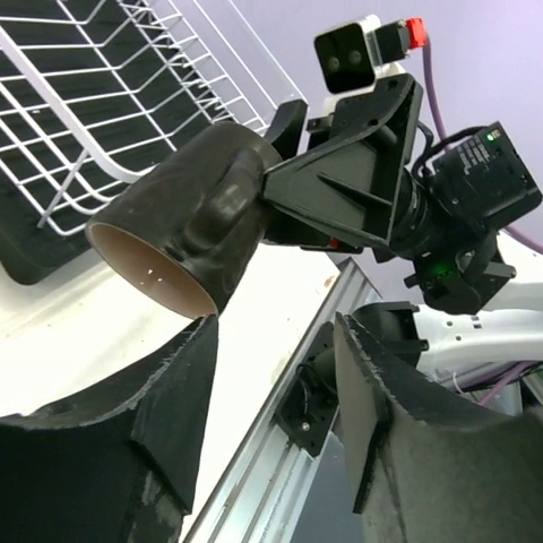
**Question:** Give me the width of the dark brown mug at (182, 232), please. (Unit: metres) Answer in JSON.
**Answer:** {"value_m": 0.078}

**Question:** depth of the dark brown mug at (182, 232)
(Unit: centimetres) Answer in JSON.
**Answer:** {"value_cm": 17.1}

